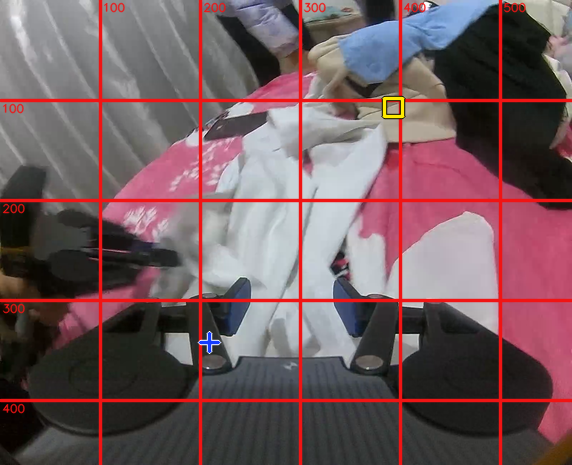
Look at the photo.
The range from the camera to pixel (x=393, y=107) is thirty-three centimetres.
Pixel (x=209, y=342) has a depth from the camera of seven centimetres.
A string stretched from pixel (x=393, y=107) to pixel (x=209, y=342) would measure thirty-eight centimetres.
